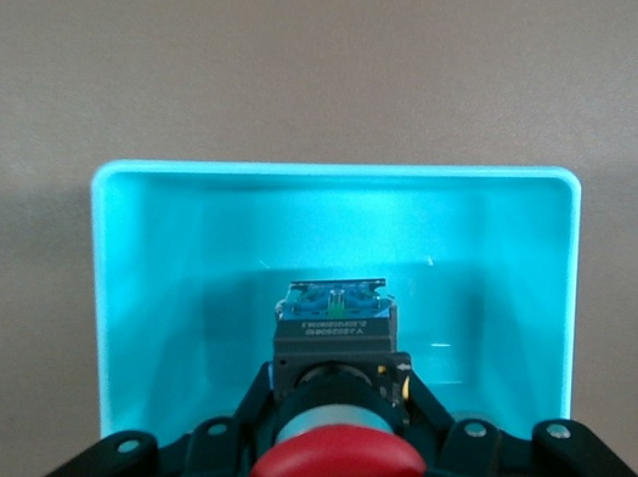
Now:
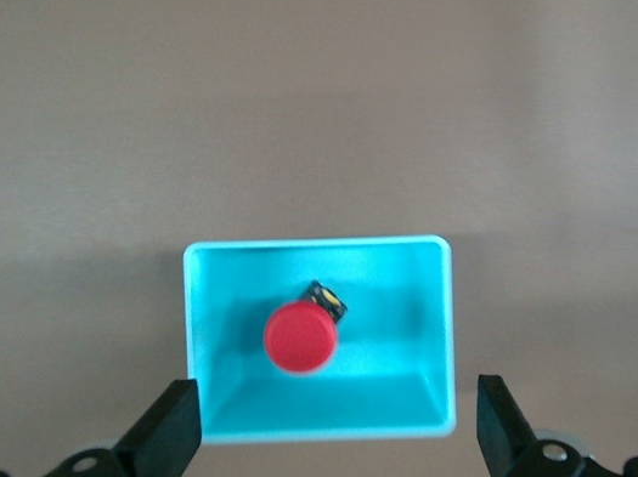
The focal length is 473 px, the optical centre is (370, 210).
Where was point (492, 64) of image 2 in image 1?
out of view
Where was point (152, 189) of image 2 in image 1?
[65, 82]
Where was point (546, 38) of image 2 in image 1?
out of view
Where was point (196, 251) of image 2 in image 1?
[117, 178]
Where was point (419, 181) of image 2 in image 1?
[499, 92]
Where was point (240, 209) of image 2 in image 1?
[209, 122]
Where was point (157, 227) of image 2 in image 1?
[73, 145]
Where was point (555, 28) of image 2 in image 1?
out of view
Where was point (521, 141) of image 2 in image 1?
out of view
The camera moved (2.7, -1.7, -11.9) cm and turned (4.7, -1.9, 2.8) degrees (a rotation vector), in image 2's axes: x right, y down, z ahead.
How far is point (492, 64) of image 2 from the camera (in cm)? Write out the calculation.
Match in image 1: out of view, so can't triangulate
Estimated depth ≈ 32.6 cm
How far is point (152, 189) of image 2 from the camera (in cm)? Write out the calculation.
Match in image 1: (65, 82)
Lens distortion: small
Corrected for the turn = (65, 82) rotated by (-4.7, 1.9, -2.8) degrees = (87, 139)
Parallax in x = 87 - 152 = -65 px
Pixels from centre = 87 - 370 = -283 px
Depth = (focal length · move right - pixels from centre · move ahead) / parallax = (473 · 2.7 - (-283) · (-11.9)) / (-65) = (1277.1 - 3367.7) / (-65) = -2090.6 / (-65) = 32.2 cm
